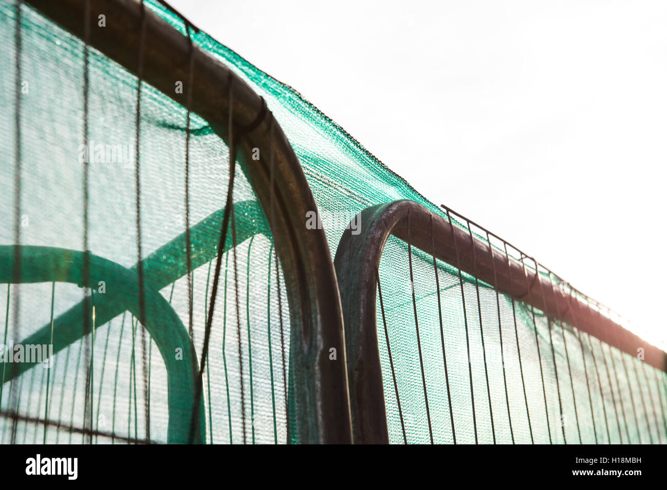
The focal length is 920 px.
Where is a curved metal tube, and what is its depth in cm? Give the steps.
Location: (157, 270)
Edges: (4, 376), (260, 208)
Apparent size = √((260 − 4)² + (376 − 208)²) = 306 px
True size ≈ 35.0 cm
Distance = focal length × true size / apparent size = 920 × 35.0 / 306 = 105.2 cm
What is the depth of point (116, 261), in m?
0.983
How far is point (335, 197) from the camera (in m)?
1.372
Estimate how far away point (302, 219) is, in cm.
111.1
